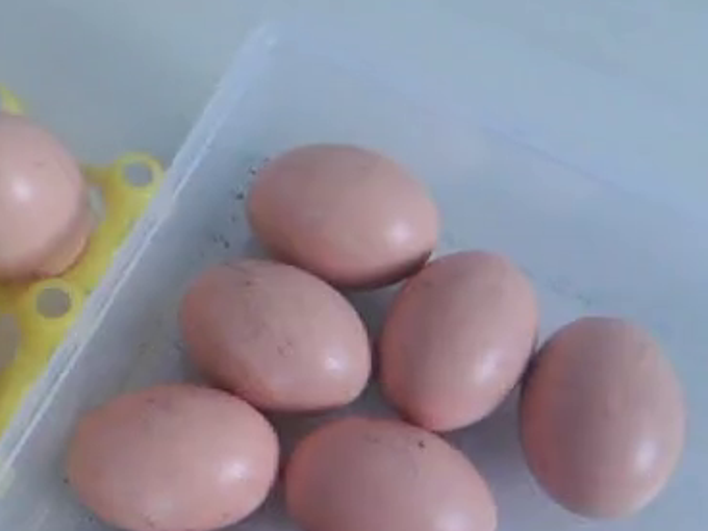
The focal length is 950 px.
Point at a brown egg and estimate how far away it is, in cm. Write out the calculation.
Pixel: (603, 408)
Opposite edges: (602, 318), (602, 516)
Apparent size = 516 - 318 = 198 px
Real size: about 5.6 cm
Distance = focal length * real size / apparent size = 950 * 5.6 / 198 = 26.9 cm
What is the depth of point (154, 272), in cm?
29.5
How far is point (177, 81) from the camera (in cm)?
33.1
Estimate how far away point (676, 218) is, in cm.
32.5
